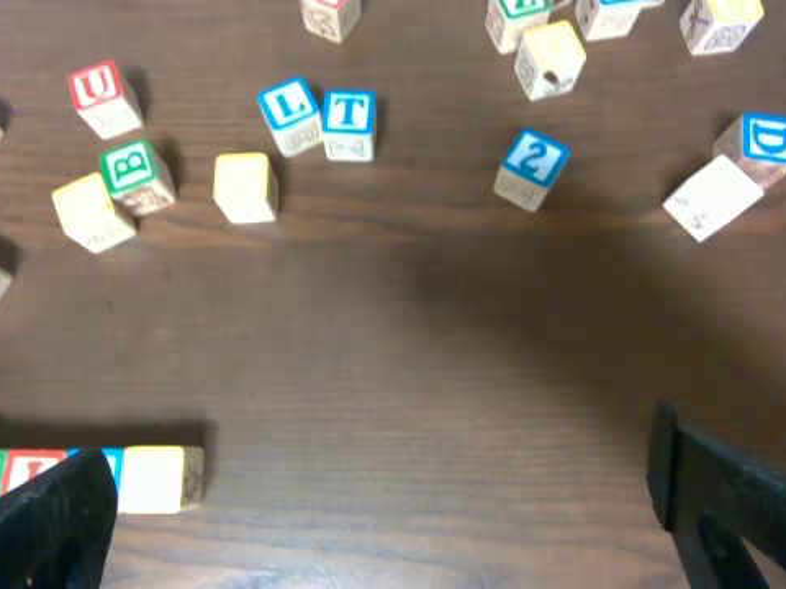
What is the distance that the fingertips are from the yellow end cube at (156, 480)?
19.7 centimeters
